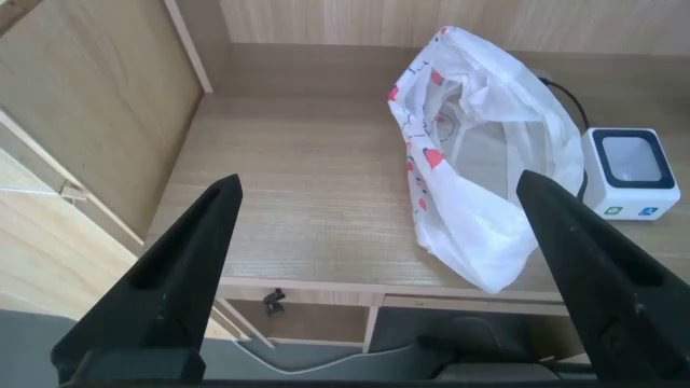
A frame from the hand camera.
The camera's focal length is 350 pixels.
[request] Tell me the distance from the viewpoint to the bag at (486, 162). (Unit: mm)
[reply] 527
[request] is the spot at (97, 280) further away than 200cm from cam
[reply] No.
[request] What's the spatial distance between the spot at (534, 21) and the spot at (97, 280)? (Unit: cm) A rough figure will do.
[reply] 88
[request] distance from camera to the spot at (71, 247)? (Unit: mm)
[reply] 500
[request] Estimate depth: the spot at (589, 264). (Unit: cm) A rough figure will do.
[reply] 9
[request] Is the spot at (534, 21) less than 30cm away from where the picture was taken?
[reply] No.
